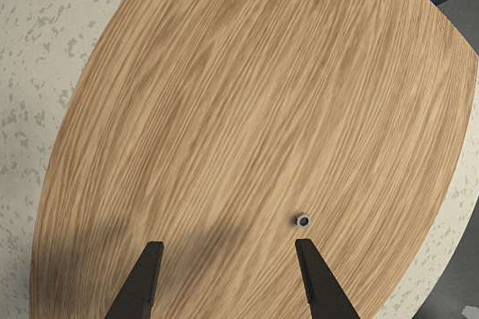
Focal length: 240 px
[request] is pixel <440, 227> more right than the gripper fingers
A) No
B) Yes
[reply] B
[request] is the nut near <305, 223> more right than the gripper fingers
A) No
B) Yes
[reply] B
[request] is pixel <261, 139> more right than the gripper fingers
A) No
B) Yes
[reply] B
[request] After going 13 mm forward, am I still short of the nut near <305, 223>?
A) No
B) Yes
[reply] B
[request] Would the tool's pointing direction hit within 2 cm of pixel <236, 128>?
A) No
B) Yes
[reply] A
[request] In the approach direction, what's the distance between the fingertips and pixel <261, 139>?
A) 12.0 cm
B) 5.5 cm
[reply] B
